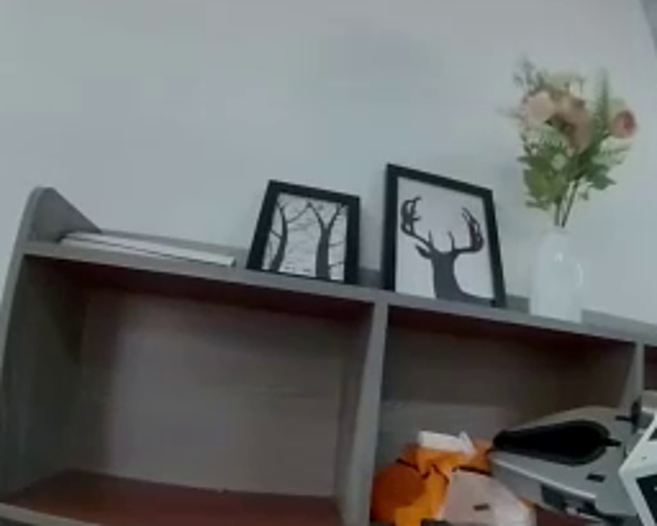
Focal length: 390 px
1. Work out how far the point at (291, 339) is from the camera's viewpoint. Report lengths in metres. Round it. Return JSON.
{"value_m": 0.44}
2. Estimate the distance from the camera to the point at (640, 475). Report lengths in metres. Round it. Return JSON.
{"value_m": 0.14}
3. which one closer to camera, the point at (106, 229) or the point at (563, 334)? Return JSON.
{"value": "point at (563, 334)"}
4. For the log: distance between the point at (216, 488) and the point at (106, 229) in metres? Round it. Return JSON.
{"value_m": 0.32}
5. Is it more than 0.89 metres from the camera to the point at (216, 488)? Return JSON.
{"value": false}
